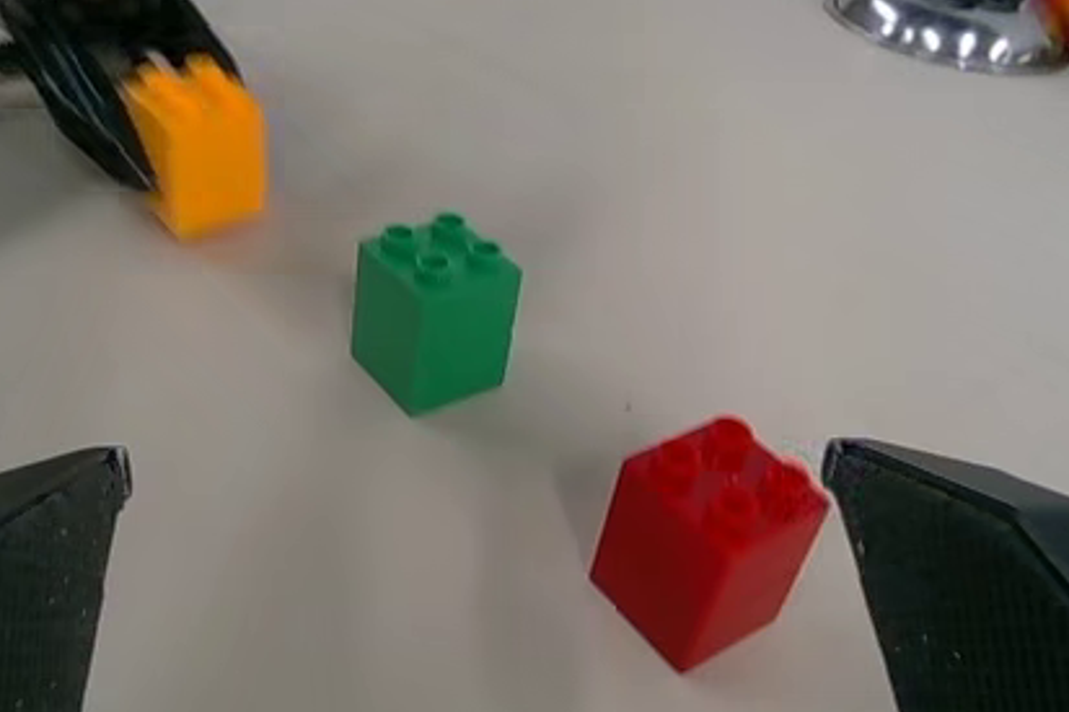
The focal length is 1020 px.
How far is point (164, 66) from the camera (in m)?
0.335
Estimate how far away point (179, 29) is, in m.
0.348
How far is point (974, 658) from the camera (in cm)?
7.7
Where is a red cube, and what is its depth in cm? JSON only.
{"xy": [707, 539], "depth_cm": 19.0}
